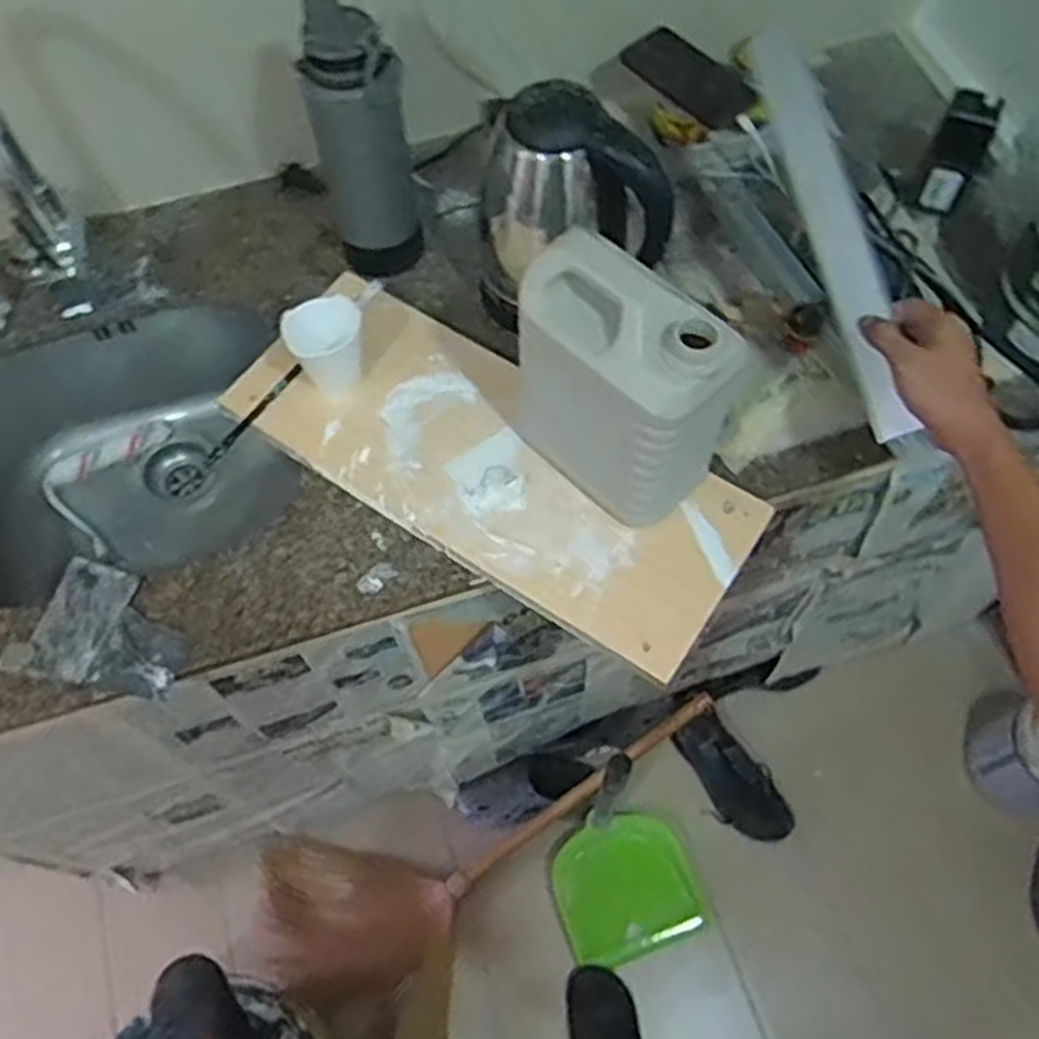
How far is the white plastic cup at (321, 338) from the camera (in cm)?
88.2
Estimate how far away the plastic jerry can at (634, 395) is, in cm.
77.7
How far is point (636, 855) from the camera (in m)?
1.53
